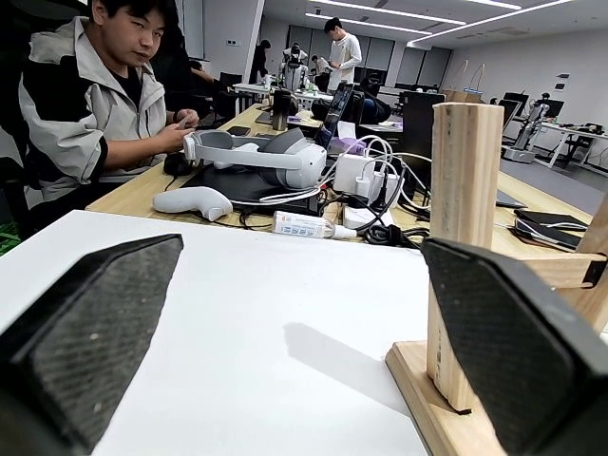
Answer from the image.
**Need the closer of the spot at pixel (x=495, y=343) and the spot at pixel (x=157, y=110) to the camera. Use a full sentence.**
Between the spot at pixel (x=495, y=343) and the spot at pixel (x=157, y=110), the lens is nearest to the spot at pixel (x=495, y=343).

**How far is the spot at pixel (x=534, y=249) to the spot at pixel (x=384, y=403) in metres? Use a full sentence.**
The distance from the spot at pixel (x=534, y=249) to the spot at pixel (x=384, y=403) is 0.515 meters.

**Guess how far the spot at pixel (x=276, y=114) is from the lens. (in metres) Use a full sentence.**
The distance from the camera to the spot at pixel (x=276, y=114) is 1.294 meters.

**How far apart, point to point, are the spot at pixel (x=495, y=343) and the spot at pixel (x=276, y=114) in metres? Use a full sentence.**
In the real scene, the spot at pixel (x=495, y=343) and the spot at pixel (x=276, y=114) are separated by 1.365 meters, point to point.

